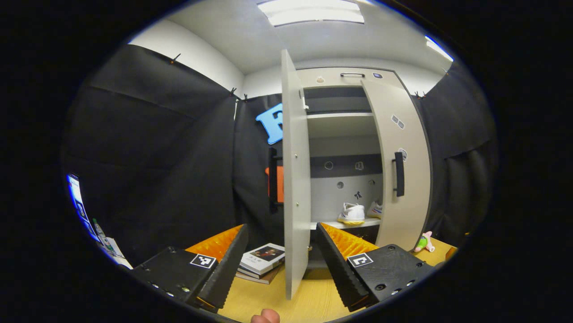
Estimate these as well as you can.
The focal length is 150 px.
Measure the straight-line distance from the surface at [269, 58] to the surface at [355, 215]. Round it.
Answer: ~97 inches
Does the camera see the surface at [203, 236] from a shorter distance than the surface at [251, 131]? Answer yes or no.
Answer: yes
In this image, is the surface at [225, 150] over 19 inches away from the camera? Answer yes or no.
Answer: yes
Say the depth of the surface at [211, 139]. Round it.
Answer: Somewhere near 35 inches.
